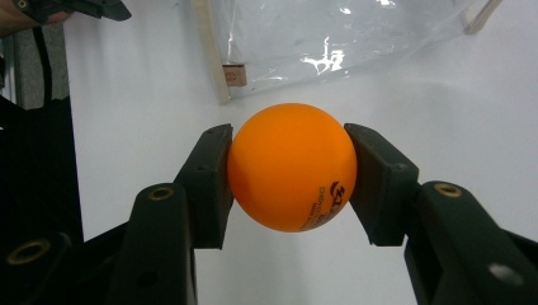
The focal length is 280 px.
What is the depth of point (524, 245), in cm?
6.3
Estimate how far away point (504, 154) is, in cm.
23.7
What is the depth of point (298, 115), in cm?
9.1
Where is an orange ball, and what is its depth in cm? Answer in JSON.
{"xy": [292, 158], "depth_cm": 8.3}
